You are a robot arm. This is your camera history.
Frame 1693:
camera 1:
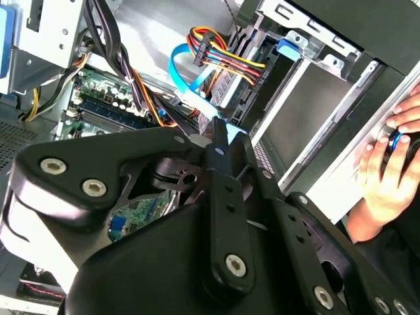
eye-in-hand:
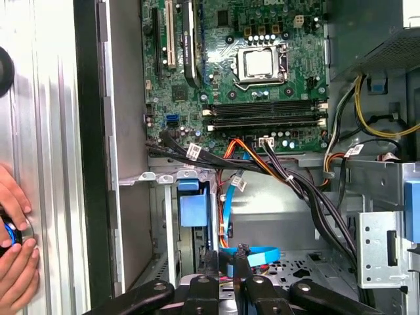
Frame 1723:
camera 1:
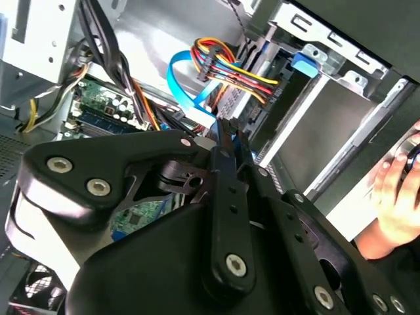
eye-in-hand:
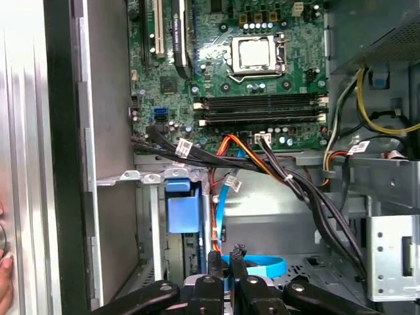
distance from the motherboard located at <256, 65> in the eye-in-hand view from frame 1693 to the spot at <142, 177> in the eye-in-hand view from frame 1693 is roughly 22.2 cm
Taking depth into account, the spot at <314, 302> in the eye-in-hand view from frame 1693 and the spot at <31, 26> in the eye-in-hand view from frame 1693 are 49.4 cm apart.
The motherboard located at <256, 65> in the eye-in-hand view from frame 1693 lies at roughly 34.4 cm from the camera.
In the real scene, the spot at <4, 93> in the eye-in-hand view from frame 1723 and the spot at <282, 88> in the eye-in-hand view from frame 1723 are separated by 37.1 cm, point to point.
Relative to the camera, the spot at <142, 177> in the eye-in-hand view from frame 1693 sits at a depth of 21.9 cm.
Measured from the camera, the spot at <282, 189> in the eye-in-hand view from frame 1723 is 34.4 cm away.
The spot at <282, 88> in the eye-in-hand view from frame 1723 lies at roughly 32.2 cm from the camera.
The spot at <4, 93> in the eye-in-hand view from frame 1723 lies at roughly 35.0 cm from the camera.
